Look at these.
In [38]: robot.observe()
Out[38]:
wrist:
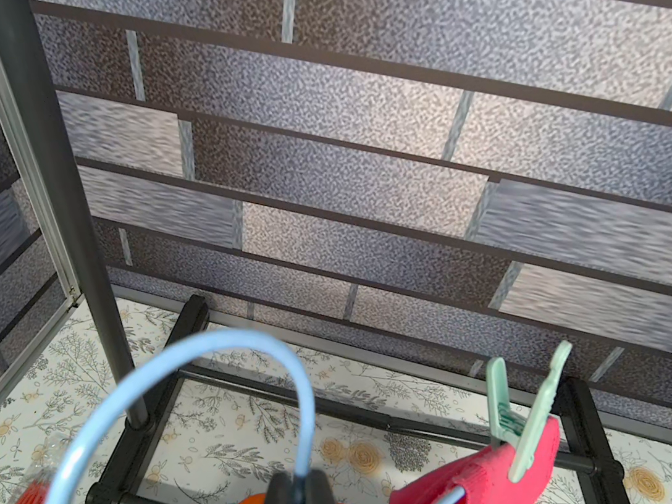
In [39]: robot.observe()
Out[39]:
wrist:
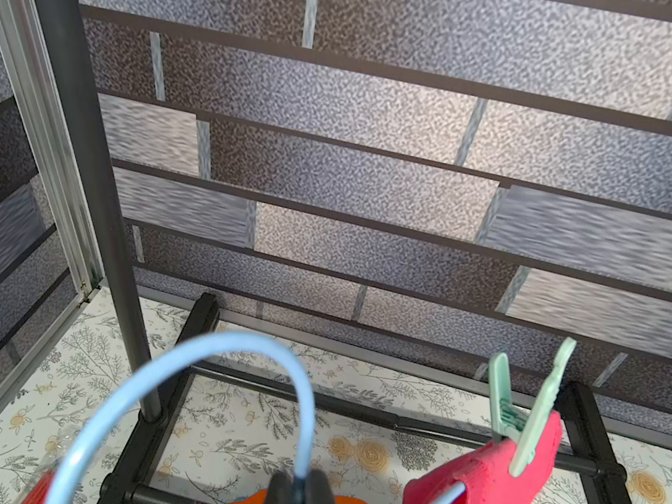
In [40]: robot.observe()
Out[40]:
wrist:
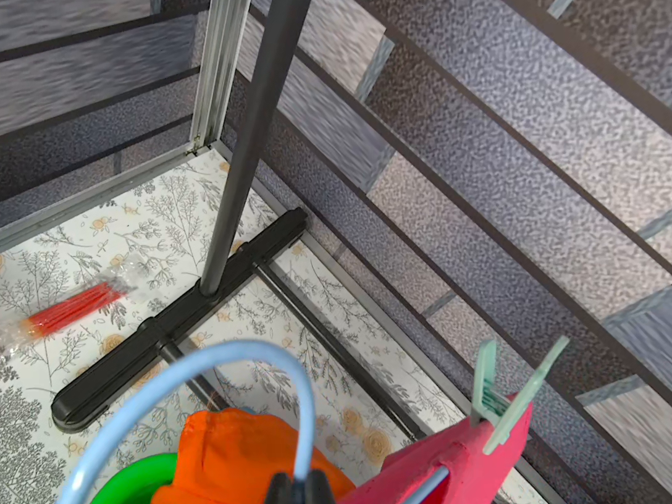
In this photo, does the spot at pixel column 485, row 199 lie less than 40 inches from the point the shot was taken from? Yes.
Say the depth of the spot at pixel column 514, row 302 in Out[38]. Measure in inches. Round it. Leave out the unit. 23
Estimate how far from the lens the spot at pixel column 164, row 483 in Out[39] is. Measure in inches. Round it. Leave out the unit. 18
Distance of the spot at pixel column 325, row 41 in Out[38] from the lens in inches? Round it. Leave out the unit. 16
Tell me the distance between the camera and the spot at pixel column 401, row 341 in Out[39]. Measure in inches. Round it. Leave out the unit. 26
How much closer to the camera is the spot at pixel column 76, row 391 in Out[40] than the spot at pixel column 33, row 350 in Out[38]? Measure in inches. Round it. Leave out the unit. 8
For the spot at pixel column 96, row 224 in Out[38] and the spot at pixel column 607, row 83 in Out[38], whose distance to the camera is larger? spot at pixel column 96, row 224 in Out[38]
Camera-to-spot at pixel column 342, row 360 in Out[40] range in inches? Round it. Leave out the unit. 21
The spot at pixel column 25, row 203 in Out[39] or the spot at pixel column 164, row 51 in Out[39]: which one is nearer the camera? spot at pixel column 164, row 51 in Out[39]
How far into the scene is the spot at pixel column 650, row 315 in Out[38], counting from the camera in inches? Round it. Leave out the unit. 22
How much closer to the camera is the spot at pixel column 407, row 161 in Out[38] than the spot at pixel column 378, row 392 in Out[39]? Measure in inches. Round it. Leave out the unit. 5
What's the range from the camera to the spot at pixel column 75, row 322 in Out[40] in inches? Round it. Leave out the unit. 17
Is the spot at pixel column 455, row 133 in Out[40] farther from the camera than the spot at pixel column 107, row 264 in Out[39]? Yes.
